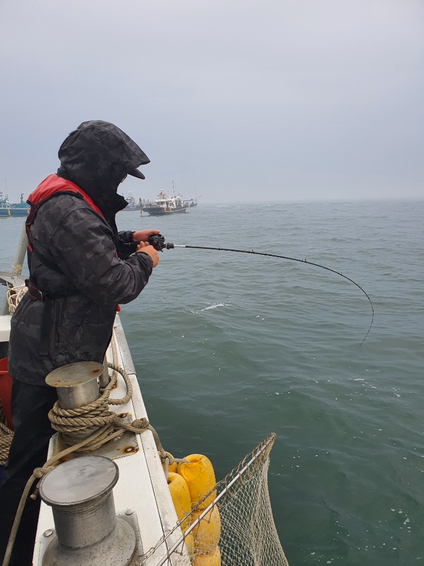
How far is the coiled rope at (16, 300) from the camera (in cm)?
393.2
